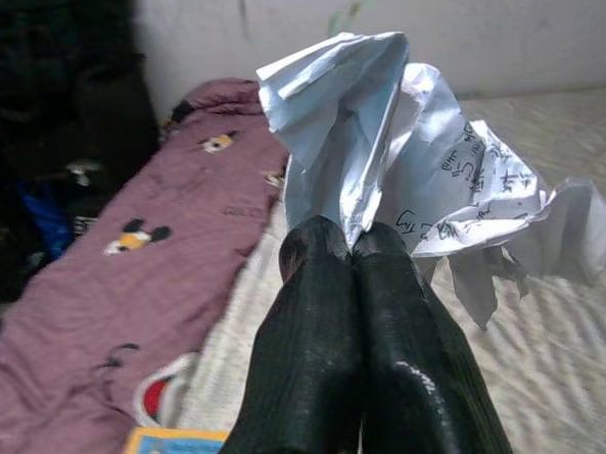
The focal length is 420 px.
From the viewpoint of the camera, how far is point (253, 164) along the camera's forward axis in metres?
1.02

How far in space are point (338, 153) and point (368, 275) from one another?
49 millimetres

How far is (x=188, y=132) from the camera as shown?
1.27 m

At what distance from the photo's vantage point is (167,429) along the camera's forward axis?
1.585 feet

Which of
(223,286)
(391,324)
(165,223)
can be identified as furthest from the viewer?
(165,223)

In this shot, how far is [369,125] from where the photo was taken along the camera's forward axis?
0.357ft

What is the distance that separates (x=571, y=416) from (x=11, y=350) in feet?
2.41

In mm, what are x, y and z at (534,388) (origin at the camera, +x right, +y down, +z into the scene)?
(266, 185, 473)

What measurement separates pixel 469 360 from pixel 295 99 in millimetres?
75

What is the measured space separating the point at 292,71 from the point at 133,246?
2.619 ft

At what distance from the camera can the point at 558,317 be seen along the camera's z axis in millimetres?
548

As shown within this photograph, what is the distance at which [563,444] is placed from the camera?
42.0 centimetres

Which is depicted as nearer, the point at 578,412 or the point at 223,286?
the point at 578,412

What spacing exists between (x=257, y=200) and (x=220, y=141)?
37.4 cm

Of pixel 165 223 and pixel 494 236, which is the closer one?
pixel 494 236

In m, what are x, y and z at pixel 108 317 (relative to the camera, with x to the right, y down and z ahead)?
(-0.302, 0.142, 0.654)

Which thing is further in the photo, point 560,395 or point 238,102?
point 238,102

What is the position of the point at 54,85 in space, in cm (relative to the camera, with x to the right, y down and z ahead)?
(-61.3, -35.1, 103.0)

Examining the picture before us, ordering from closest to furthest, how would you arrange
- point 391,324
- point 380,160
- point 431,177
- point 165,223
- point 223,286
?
point 391,324 < point 380,160 < point 431,177 < point 223,286 < point 165,223

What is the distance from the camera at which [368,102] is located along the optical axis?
0.359 ft

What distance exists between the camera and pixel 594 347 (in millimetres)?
504

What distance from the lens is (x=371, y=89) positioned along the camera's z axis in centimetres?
10.9

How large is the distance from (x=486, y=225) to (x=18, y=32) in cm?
118.0
